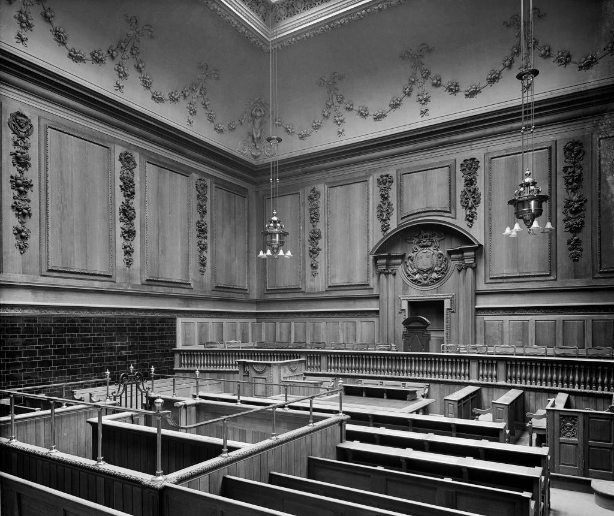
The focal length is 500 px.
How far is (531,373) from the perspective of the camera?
373 inches

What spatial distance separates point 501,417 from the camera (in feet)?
26.8

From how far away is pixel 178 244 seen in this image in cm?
1509

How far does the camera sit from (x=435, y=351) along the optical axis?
49.1 feet

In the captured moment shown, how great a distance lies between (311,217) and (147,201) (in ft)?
18.4

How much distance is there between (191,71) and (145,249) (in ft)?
18.7

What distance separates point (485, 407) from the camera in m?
9.89

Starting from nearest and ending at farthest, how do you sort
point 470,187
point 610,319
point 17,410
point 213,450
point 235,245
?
point 213,450 → point 17,410 → point 610,319 → point 470,187 → point 235,245

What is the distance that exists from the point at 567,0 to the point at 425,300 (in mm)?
8648

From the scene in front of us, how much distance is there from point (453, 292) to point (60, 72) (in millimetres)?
11692

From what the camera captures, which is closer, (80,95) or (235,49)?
(80,95)

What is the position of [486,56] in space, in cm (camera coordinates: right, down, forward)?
(507, -569, 1413)

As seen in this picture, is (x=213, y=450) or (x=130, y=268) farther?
(x=130, y=268)

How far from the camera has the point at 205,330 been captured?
619 inches

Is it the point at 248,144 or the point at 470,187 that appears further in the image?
the point at 248,144

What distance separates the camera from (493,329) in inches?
538

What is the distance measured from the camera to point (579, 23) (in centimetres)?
1264

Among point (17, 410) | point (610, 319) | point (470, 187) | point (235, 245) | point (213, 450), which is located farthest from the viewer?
point (235, 245)

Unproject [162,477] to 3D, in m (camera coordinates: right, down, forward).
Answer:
(-1.19, 1.80, 4.10)

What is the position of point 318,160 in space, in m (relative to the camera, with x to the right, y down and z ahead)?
(0.38, -3.37, 17.27)

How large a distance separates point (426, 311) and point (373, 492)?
11038 millimetres

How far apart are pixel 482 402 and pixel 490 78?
9.19 m

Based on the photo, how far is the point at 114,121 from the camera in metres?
13.3
